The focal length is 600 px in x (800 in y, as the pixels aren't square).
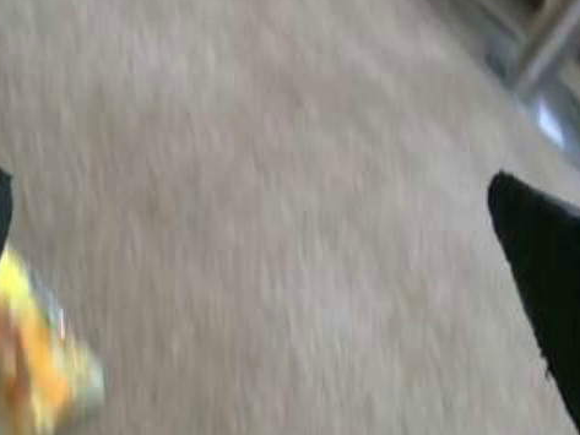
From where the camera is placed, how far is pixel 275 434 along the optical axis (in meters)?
0.27

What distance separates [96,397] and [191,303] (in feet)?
0.24

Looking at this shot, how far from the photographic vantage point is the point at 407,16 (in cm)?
91.7

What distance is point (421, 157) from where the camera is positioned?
0.60 metres

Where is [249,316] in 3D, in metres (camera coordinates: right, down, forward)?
(-0.022, 0.039, 0.308)

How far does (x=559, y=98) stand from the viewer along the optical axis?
1262mm

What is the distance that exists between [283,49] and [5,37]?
0.28m

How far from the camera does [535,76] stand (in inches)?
47.68

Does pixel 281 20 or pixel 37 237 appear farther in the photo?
pixel 281 20

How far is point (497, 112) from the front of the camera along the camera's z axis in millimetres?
901

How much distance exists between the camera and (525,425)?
421 millimetres

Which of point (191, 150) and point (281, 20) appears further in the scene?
point (281, 20)

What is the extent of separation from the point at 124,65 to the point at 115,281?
145mm

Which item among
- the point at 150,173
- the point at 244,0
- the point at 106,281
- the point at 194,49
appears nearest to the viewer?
the point at 106,281

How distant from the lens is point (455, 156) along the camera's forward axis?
2.206ft

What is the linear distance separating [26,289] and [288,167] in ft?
0.80

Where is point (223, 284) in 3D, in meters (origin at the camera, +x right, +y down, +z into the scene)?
(-0.035, 0.026, 0.309)

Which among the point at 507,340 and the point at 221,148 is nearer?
the point at 221,148

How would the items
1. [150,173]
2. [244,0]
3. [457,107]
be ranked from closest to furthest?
[150,173], [244,0], [457,107]

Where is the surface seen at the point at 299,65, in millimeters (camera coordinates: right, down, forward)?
(7, -105, 551)

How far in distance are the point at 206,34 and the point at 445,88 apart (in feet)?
1.43

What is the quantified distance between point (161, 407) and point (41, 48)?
0.18 m

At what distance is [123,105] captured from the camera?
1.126 ft
